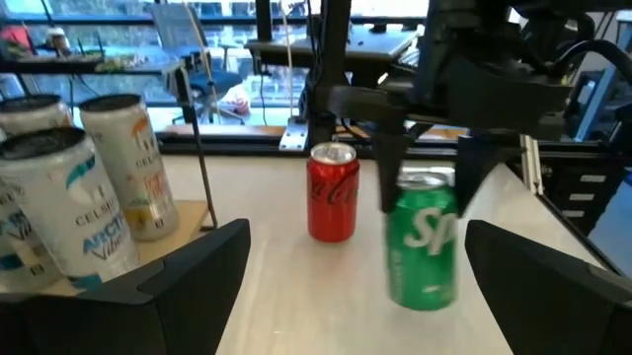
Should the camera swing right or left to carry the green can at pixel column 422, row 218 away from the centre of the view?
=> Left
With +z pointing forward from the camera, does the green can at pixel column 422, row 218 have the lesser z coordinate compared with the red can at pixel column 332, row 164?
=> Yes
